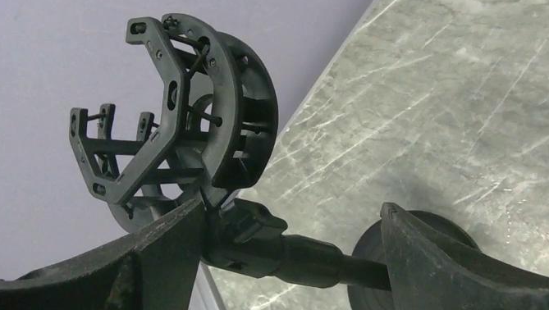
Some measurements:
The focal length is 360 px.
**the empty shock mount at pixel (182,126) or the spot at pixel (244,284) nearer to camera**
The empty shock mount at pixel (182,126).

**the spot at pixel (541,16) or the spot at pixel (342,272) nearer to camera**
The spot at pixel (342,272).

**the spot at pixel (542,238) or the spot at pixel (205,147) nearer to camera**
The spot at pixel (205,147).

**the spot at pixel (104,210) or the spot at pixel (272,259) nearer to camera**
The spot at pixel (272,259).

